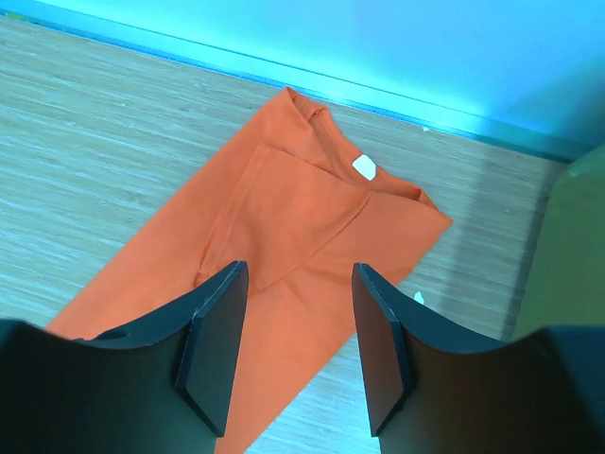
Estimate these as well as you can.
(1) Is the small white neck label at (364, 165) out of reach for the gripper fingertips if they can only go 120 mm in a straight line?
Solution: yes
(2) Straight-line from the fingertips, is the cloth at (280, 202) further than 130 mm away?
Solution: yes
